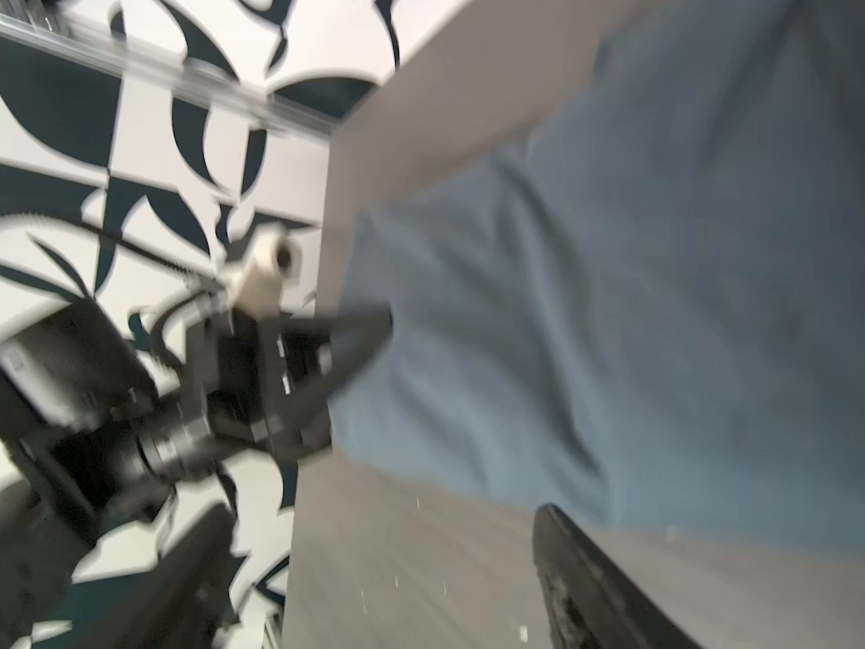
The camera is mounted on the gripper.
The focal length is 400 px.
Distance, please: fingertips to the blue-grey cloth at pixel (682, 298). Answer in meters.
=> 0.161 m
